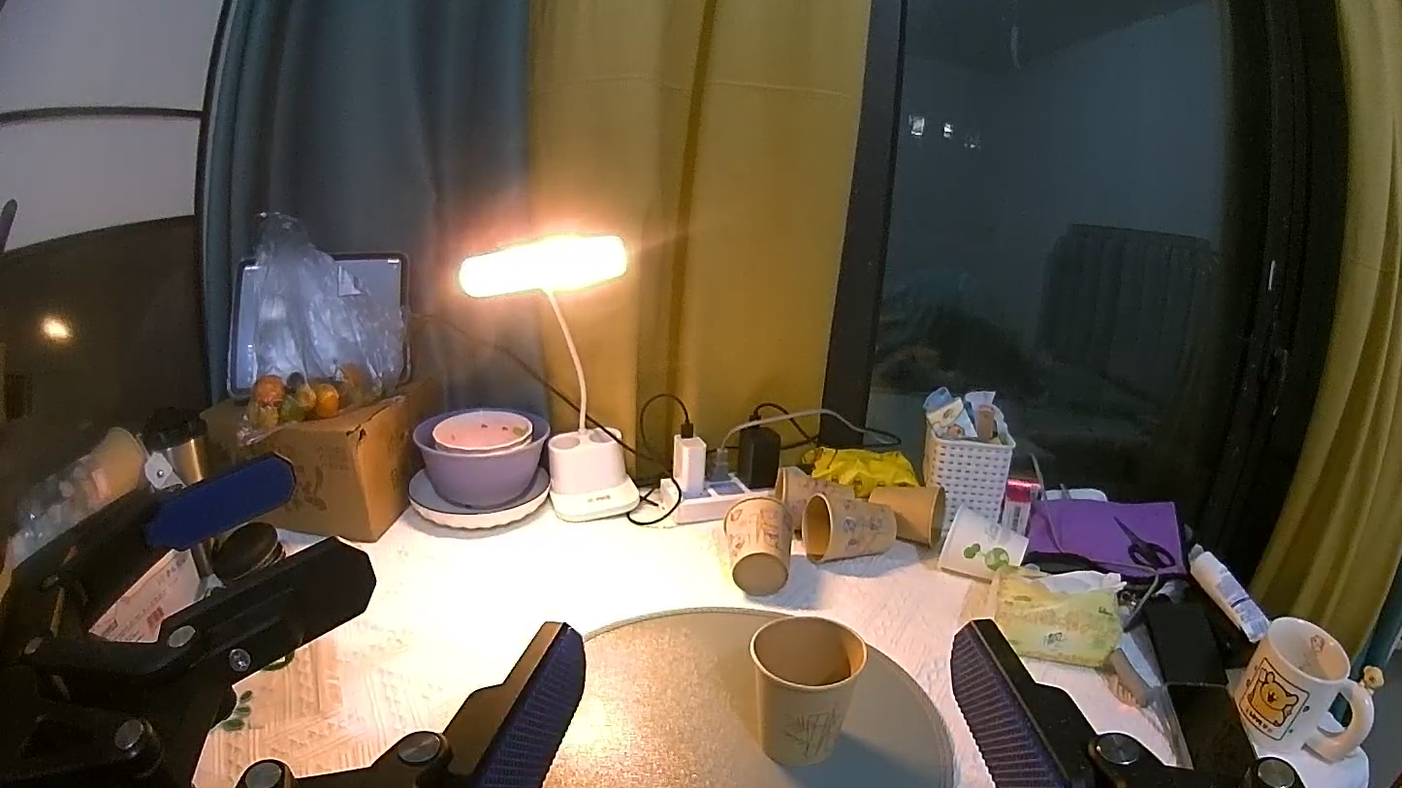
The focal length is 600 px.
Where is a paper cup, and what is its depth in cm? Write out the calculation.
Pixel: (808, 691)
Opposite edges: (756, 692), (855, 692)
Apparent span = 855 - 756 = 99 px
True span ≈ 5.9 cm
Distance from the camera = focal length × true span / apparent span = 600 × 5.9 / 99 = 35.8 cm
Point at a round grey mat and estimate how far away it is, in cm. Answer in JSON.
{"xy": [631, 754], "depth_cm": 35.9}
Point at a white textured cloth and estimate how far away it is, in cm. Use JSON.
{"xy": [408, 609], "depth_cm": 46.3}
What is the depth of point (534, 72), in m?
0.501
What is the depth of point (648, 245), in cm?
62.4
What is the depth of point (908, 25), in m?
0.640
